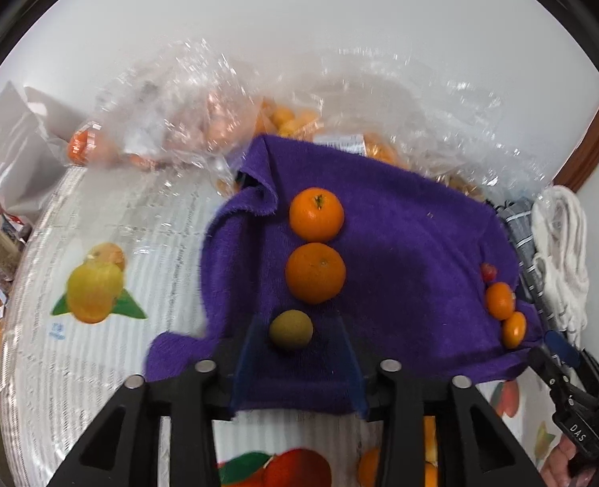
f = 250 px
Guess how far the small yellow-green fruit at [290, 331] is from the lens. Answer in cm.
Approximately 13.0 cm.
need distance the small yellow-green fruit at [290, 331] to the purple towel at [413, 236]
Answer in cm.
Around 16.5 cm.
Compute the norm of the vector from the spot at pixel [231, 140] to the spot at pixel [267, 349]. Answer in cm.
The distance is about 16.7 cm.
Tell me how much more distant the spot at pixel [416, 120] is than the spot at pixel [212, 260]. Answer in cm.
About 12.3 cm.
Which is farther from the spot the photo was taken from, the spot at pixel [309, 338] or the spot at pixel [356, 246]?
The spot at pixel [356, 246] is farther.
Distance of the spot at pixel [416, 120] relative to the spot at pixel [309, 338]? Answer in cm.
Somewhere around 28.1 cm.
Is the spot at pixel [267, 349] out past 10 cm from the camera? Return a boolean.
True
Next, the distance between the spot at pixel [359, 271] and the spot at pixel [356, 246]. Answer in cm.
Close to 2.4 cm.
